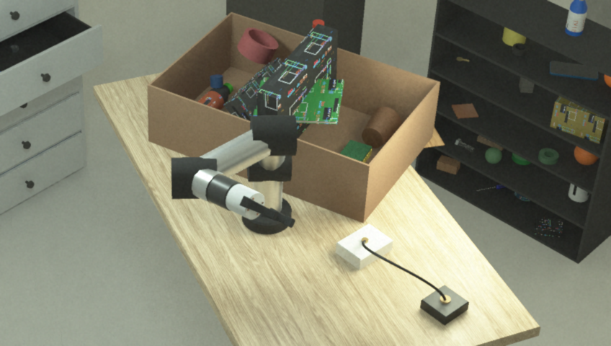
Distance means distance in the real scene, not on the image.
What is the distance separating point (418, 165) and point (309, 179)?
169.3cm

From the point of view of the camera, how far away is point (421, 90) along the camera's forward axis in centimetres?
343.5

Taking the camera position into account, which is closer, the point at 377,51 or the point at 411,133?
the point at 411,133

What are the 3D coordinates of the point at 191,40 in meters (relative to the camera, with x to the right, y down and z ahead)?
(-0.458, -0.533, 5.501)

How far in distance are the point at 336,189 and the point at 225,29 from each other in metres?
0.635

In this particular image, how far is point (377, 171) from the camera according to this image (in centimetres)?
318.3

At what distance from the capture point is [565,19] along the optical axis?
14.293 feet

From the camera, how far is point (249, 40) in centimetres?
346.7

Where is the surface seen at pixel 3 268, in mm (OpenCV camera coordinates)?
(-967, 305, 4390)

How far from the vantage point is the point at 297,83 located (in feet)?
10.743

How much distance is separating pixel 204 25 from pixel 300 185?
96.61 inches

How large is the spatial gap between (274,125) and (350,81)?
0.624m

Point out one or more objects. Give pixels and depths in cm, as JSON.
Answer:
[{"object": "cap", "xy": [216, 81], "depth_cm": 351.5}]

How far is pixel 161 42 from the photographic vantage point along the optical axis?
215.64 inches

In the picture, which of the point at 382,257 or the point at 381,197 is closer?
the point at 382,257

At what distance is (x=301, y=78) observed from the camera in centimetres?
328.5

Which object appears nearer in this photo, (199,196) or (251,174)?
(199,196)

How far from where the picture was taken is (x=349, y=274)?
3.081 metres
